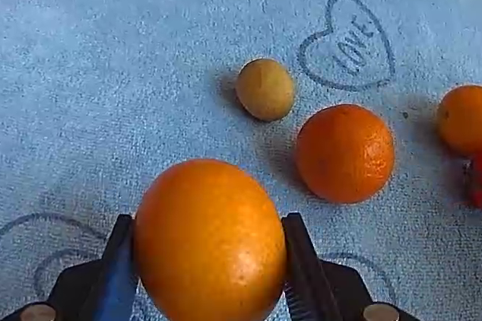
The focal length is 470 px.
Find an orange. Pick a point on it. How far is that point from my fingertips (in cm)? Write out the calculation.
Where the fingertips would meet: at (208, 228), depth ≈ 13.1 cm
Orange: at (207, 224), depth ≈ 9.9 cm
Forward = object depth − fingertip depth = 9.9 − 13.1 = -3.2 cm
Right of the fingertips ≈ 0.0 cm
Down from the fingertips ≈ -0.9 cm
Total distance = √(forward² + right² + down²) = √((-3.2)² + 0.0² + (-0.9)²) = 3.3 cm
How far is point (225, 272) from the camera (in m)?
0.095
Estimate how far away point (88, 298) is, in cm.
8.1
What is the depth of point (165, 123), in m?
0.200
